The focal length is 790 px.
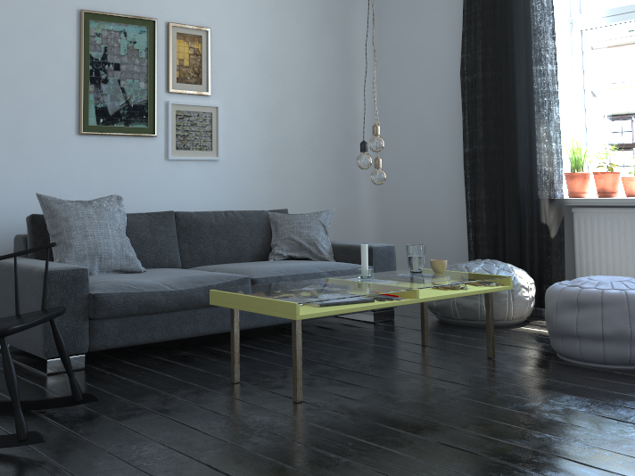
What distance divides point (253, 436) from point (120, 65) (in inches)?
123

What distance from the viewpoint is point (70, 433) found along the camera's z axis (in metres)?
2.82

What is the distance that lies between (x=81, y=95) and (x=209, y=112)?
993 millimetres

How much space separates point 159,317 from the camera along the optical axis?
13.3ft

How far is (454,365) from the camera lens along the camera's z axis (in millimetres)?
3902

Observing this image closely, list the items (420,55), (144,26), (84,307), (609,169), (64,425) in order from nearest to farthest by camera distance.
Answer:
(64,425) → (84,307) → (144,26) → (609,169) → (420,55)

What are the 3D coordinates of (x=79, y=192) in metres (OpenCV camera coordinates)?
(-1.51, -0.29, 4.95)

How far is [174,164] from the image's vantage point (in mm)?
5394

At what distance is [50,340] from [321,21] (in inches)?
143

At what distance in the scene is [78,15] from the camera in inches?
191

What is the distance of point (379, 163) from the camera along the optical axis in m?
3.74

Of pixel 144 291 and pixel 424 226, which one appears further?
pixel 424 226

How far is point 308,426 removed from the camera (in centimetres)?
291

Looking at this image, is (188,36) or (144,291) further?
(188,36)

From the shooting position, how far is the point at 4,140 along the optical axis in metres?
4.60

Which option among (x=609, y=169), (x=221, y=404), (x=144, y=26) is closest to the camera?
(x=221, y=404)

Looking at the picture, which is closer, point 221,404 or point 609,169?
point 221,404

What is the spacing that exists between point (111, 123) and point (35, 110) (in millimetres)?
521

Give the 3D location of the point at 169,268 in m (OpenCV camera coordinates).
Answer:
(-0.88, 0.18, 4.68)

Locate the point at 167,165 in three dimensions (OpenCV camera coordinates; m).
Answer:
(-1.04, -0.50, 5.36)

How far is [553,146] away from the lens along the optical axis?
5.32 meters

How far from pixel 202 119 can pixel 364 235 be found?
1833mm

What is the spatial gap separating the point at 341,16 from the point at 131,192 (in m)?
2.43
